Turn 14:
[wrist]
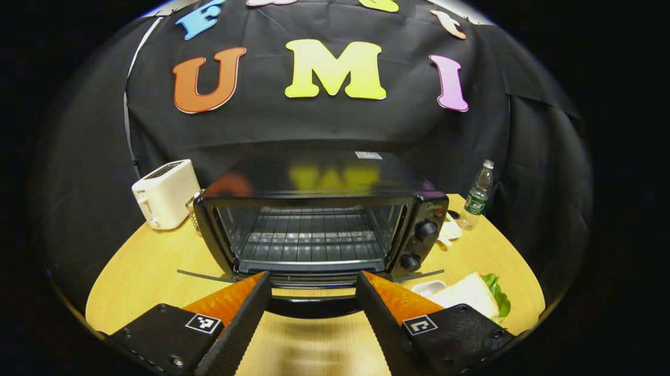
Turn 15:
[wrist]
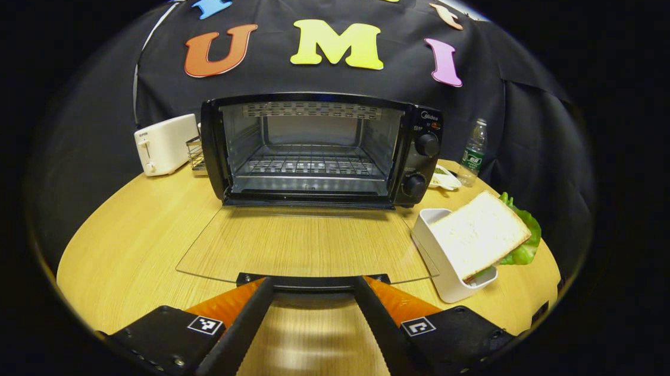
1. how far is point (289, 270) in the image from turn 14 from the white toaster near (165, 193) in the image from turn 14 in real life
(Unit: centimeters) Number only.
37
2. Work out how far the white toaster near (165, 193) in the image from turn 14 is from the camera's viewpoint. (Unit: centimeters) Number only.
32
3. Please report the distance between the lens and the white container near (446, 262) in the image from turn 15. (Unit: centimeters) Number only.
16
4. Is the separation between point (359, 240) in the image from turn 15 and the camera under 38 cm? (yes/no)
Yes
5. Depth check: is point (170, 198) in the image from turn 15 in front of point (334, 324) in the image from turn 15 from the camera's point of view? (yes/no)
No
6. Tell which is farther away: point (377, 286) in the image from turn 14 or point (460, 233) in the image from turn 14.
point (460, 233) in the image from turn 14
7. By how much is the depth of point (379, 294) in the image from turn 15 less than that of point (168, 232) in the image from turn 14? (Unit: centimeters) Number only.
23
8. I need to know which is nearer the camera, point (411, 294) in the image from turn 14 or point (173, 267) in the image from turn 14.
point (411, 294) in the image from turn 14
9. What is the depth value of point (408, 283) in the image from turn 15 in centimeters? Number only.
18
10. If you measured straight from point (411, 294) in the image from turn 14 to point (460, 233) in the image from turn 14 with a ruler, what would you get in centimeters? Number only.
38
